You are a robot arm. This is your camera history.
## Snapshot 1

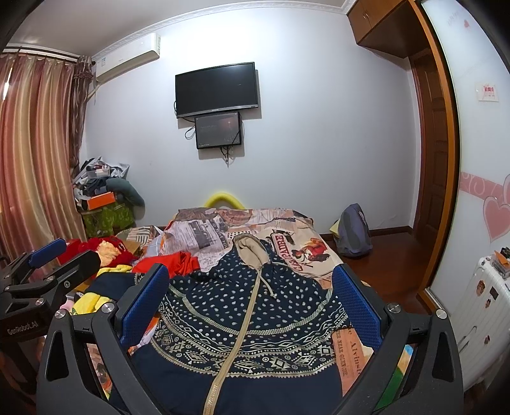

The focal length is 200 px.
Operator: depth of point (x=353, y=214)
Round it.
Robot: ~155 cm
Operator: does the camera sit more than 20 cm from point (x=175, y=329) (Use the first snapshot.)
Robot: Yep
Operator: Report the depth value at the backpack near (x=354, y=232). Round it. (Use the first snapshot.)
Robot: ~149 cm
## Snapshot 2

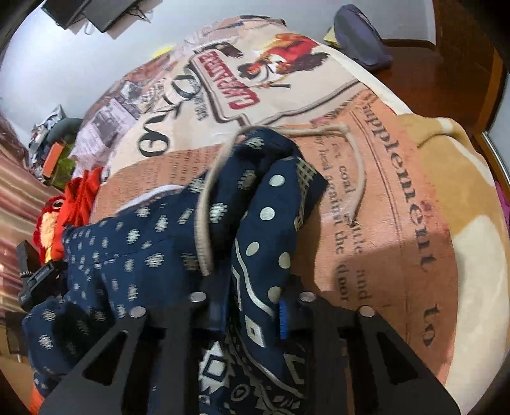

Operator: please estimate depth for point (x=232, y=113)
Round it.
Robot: ~20 cm
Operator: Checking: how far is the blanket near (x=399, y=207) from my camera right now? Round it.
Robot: ~9 cm
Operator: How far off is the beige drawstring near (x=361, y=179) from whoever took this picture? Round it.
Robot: ~11 cm
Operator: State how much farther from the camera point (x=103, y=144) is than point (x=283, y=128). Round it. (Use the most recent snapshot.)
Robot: ~25 cm
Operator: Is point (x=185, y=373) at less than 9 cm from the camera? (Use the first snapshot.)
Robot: Nope
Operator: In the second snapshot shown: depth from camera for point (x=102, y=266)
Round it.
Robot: ~13 cm
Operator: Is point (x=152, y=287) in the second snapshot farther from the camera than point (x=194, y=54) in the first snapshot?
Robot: Nope
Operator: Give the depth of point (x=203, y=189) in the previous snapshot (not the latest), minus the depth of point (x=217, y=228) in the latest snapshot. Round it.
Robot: 164 cm
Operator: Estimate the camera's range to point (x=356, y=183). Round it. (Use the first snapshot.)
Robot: ~164 cm
